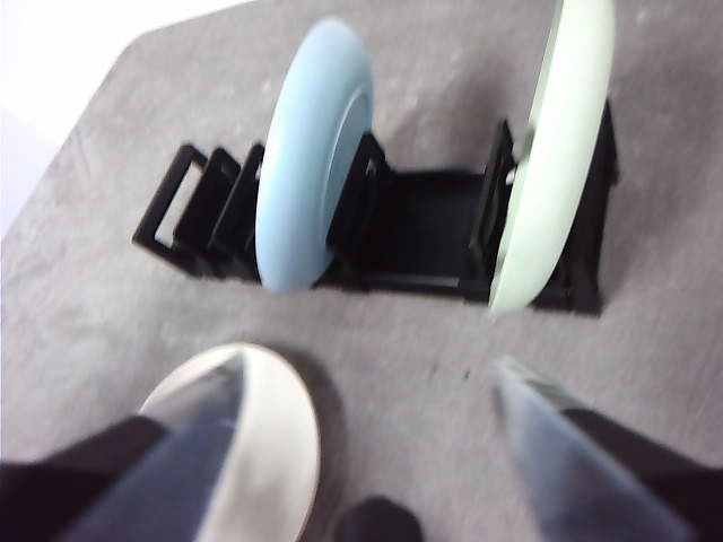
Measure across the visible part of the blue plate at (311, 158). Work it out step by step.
Real span: about 18.1 cm
Edge pixels: (272, 290), (349, 27)
Span in the image = sqrt((349 - 272)^2 + (290 - 27)^2) = 274 px
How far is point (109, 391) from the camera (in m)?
0.52
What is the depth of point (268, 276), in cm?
32.5
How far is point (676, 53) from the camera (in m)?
0.40
